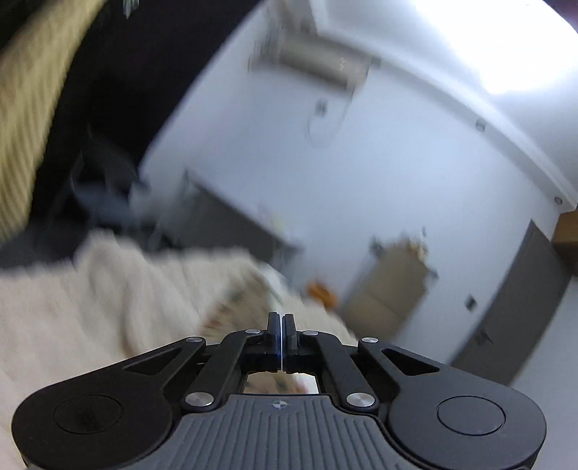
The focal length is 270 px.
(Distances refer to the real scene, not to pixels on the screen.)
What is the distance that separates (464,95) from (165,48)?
2262 mm

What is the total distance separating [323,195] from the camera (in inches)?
82.60

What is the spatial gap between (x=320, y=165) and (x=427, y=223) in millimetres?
973

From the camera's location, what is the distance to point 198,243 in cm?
227.3

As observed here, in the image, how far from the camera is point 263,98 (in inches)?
87.72

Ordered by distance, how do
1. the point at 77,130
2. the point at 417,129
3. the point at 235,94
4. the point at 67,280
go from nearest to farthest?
the point at 67,280, the point at 77,130, the point at 417,129, the point at 235,94

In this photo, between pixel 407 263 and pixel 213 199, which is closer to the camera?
pixel 407 263

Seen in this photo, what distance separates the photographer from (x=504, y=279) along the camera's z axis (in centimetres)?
168.8

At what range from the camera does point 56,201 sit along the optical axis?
0.952m

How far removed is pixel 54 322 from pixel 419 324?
7.194 ft

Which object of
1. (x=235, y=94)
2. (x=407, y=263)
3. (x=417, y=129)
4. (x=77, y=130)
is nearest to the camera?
(x=77, y=130)

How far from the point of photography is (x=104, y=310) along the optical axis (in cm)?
47.3

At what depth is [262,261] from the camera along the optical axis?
2.002 metres

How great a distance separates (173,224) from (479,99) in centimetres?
292.7

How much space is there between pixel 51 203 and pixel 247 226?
1.431 meters

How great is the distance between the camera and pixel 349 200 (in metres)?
2.046

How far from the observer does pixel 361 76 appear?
1.855 meters

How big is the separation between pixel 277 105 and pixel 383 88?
98.7 cm

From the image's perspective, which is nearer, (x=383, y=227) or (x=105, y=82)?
(x=105, y=82)

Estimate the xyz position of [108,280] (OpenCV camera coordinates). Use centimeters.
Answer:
(-37.8, 4.6, 51.3)

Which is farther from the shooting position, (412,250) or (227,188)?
(227,188)

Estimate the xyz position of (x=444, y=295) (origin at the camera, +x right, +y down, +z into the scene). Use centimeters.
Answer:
(129.4, 28.6, 184.5)

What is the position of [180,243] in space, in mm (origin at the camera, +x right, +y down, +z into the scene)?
(-888, -135, 2316)
